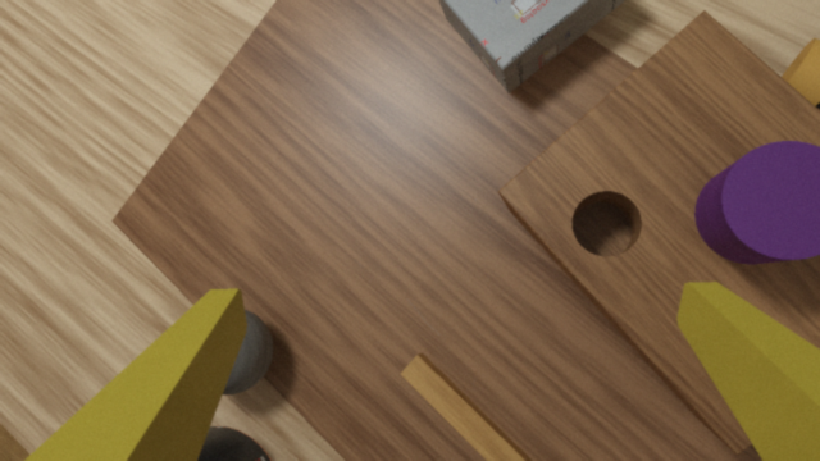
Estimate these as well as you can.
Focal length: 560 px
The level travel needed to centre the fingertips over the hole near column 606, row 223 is 2 inches.
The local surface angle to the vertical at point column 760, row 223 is 90 deg.
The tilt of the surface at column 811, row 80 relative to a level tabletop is 21 deg.
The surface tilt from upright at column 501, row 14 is 90 deg.
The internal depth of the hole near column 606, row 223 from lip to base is 1 inch.
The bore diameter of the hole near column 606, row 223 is 1 inch.
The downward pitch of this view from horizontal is 74 deg.
